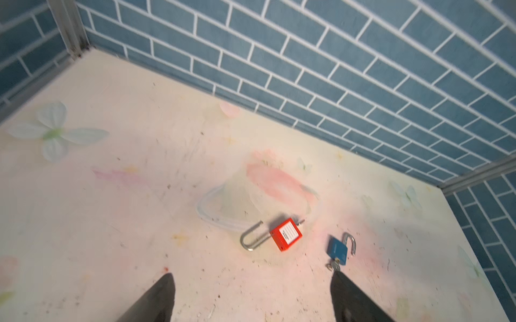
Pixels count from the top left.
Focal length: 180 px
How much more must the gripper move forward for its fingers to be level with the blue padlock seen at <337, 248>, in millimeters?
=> 194mm
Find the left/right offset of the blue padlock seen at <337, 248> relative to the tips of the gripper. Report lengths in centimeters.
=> right 17.4cm
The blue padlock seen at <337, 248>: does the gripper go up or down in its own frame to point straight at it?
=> down
